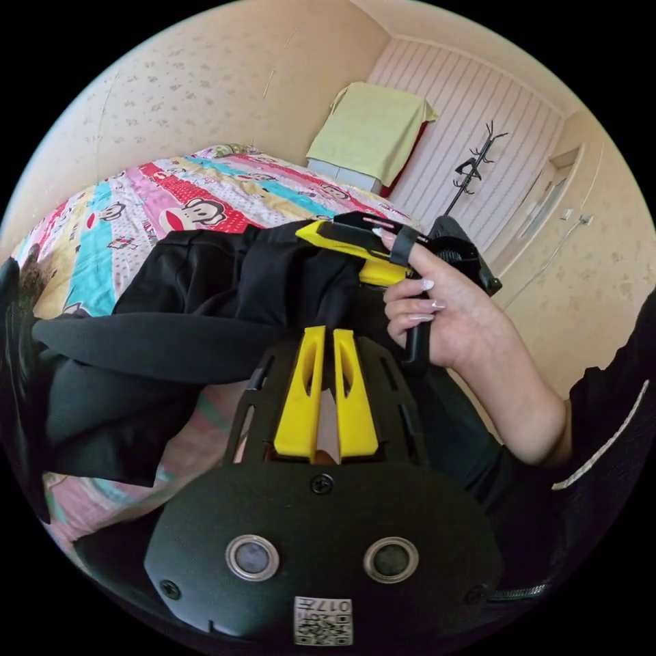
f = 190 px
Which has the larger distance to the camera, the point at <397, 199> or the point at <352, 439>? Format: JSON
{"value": "point at <397, 199>"}
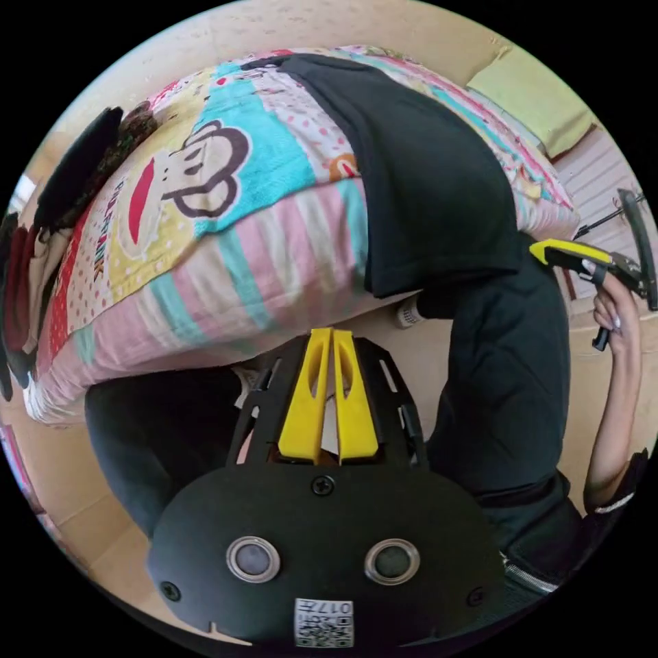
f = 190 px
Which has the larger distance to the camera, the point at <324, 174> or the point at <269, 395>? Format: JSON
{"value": "point at <324, 174>"}
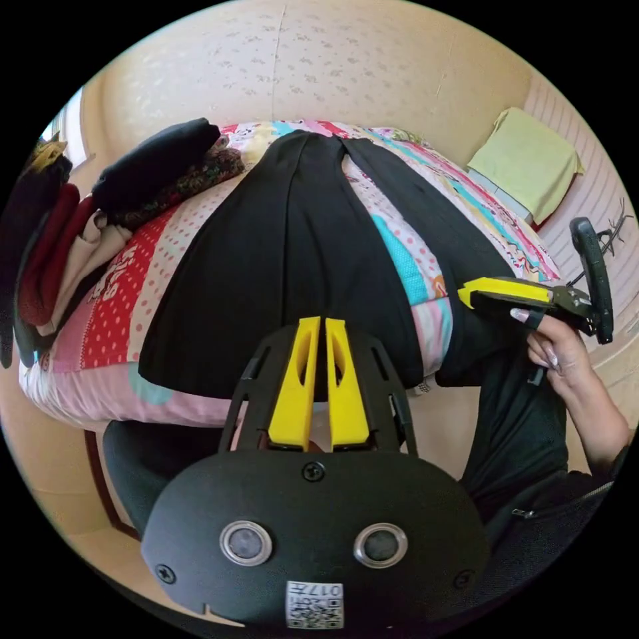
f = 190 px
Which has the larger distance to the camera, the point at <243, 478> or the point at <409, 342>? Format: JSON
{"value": "point at <409, 342>"}
